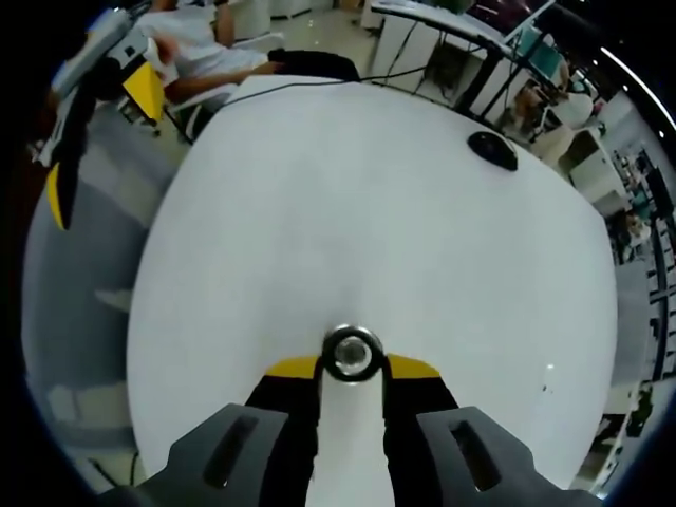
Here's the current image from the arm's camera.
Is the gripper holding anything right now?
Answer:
Yes, it has a small round metallic ring-shaped part between its yellow-tipped fingers.
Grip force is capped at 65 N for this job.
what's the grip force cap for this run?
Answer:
The grip force cap is 65 N.
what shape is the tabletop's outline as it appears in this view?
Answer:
roughly rectangular with rounded corners
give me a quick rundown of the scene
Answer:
Fisheye view over a mostly empty white table, with a gripper at the bottom pinching a small round ring-like part. A black computer mouse sits near the upper right edge, and another gripper with yellow tips shows at the upper left. Behind the table there's a busy indoor workspace with seated people and desks.
Give the depth of the washer at (354, 354) relative to the camera. Use cm.
Answer:
13.0
Compare pixel (312, 261) with pixel (297, 375): which one is closer to the camera?
Answer:
pixel (297, 375)
Where along the depth axis is pixel (244, 324), counting from the camera in cm?
Answer:
18.6
